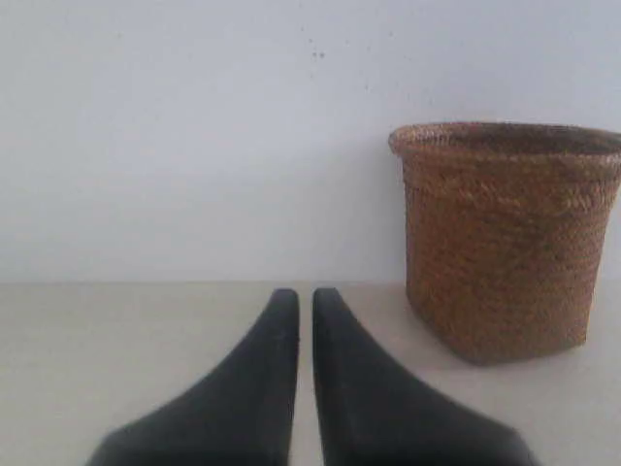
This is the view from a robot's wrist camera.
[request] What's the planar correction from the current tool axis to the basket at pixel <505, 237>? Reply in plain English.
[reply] Shift 189 mm to the right and 116 mm down.
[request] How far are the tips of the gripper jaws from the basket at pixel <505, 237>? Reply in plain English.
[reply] Distance from the fingertips to the basket at pixel <505, 237>: 396 mm.
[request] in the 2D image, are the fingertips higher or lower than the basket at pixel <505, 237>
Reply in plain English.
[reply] The fingertips are lower in the 2D image.
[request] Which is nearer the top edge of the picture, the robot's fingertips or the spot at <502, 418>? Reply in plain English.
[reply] The robot's fingertips are closer to the top edge than the spot at <502, 418>.
